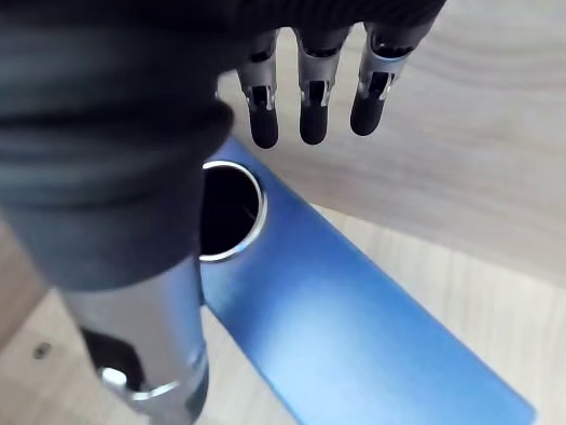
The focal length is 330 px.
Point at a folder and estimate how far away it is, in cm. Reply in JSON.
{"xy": [363, 343], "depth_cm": 11.5}
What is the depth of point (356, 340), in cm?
11.7
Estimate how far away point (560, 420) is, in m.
0.277
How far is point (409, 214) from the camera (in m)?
0.301
